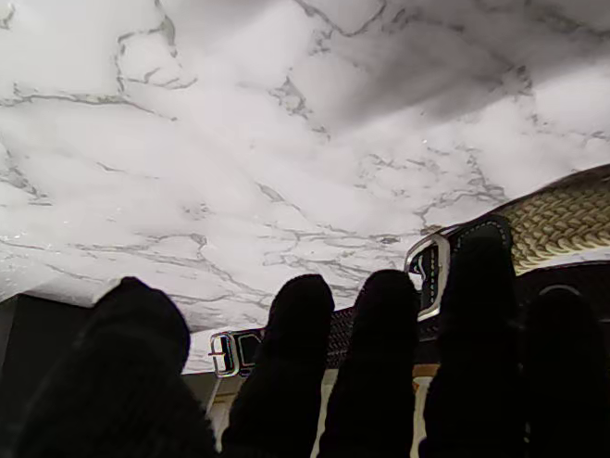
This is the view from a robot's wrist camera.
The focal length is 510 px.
Is the distance from the camera to the point at x=265, y=291 greater than the distance to the point at x=178, y=247? Yes or no? Yes
Tell me which of the point at x=315, y=162 and the black box at x=1, y=400 sits nearer to the lens. The point at x=315, y=162
Any idea how far the point at x=454, y=55 is from the black box at x=1, y=400? 39.2 centimeters
Camera distance of the point at x=454, y=55? 13.9 centimeters
Any idea how far the point at x=578, y=117 is from the point at x=118, y=3? 13.7 centimeters
Give the depth of the point at x=578, y=117 relative to the camera. 15.8 centimeters
